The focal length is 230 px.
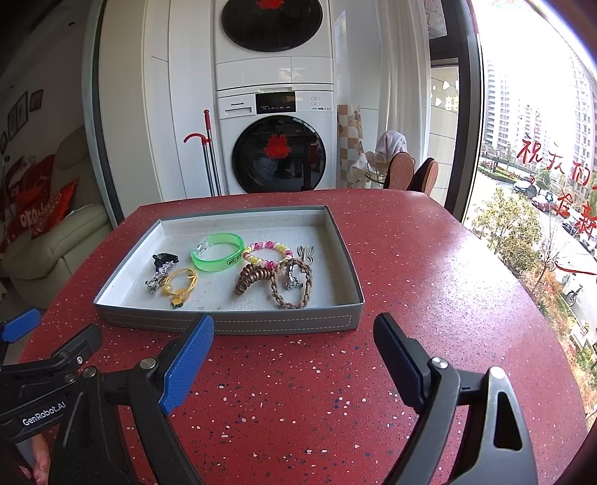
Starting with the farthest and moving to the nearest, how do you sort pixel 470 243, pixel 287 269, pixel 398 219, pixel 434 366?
pixel 398 219
pixel 470 243
pixel 287 269
pixel 434 366

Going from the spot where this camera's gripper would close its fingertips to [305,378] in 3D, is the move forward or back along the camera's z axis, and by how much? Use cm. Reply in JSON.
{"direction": "forward", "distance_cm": 3.7}

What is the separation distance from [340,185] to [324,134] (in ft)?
1.085

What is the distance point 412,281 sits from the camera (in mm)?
252

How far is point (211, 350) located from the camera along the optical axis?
0.189 m

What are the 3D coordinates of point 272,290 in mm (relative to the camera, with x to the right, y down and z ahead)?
(-21, 39, 246)

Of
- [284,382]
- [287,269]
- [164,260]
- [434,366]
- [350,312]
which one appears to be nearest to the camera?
[434,366]

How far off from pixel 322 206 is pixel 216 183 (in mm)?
790

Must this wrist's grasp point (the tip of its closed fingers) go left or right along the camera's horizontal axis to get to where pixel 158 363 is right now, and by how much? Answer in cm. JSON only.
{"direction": "left", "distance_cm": 5.1}

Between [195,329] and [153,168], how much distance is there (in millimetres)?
1002

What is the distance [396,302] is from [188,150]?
1238mm

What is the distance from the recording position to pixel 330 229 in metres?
0.323

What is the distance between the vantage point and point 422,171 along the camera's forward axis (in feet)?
2.483

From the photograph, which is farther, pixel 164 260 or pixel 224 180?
pixel 224 180

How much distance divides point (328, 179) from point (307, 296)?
1101 millimetres

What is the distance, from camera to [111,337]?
0.189 meters

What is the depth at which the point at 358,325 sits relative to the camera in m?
0.207

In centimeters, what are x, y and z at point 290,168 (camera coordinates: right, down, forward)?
(-0.8, -45.5, 114.6)

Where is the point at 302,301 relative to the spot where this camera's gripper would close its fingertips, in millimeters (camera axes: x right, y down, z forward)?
(9, 9, 91)

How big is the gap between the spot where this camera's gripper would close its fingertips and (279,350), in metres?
0.078

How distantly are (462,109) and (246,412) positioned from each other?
1.124 meters

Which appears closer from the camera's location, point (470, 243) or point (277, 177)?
point (470, 243)

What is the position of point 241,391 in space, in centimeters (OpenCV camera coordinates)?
(-4.0, 10.9, 15.6)

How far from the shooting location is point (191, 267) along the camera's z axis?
286mm

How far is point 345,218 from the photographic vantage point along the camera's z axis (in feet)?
1.276

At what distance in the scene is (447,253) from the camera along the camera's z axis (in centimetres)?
29.2

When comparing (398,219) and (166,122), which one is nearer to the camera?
(398,219)
